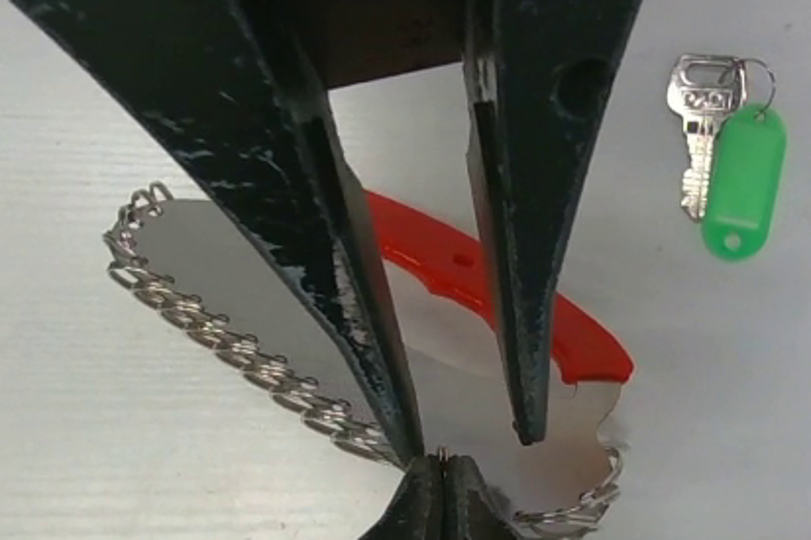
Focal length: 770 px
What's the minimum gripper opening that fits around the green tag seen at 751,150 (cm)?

Probably around 2.1 cm.

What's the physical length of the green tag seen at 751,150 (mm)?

49 mm.

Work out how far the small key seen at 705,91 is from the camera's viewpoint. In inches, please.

9.6 in, roughly.

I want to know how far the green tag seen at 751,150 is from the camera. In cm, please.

The green tag seen at 751,150 sits about 24.0 cm away.

